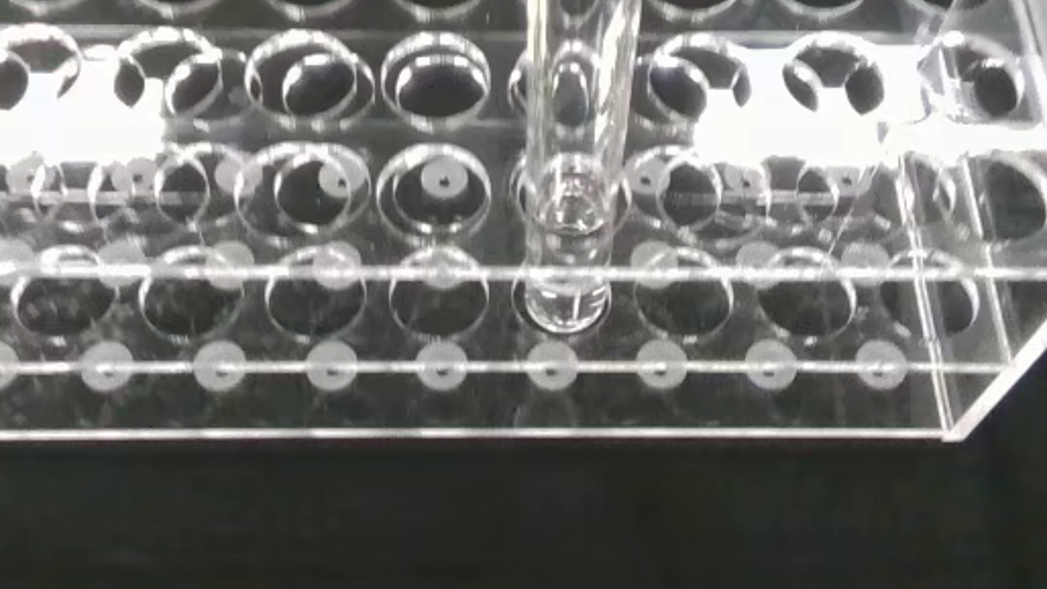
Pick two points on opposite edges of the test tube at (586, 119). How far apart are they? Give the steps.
Real size ≈ 1.6 cm
Edge pixels: (528, 113), (625, 123)
Size in the image = √((625 - 528)² + (123 - 113)²) = 98 px
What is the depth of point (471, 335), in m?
0.24
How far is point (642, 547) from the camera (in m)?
0.25
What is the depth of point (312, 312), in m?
0.24
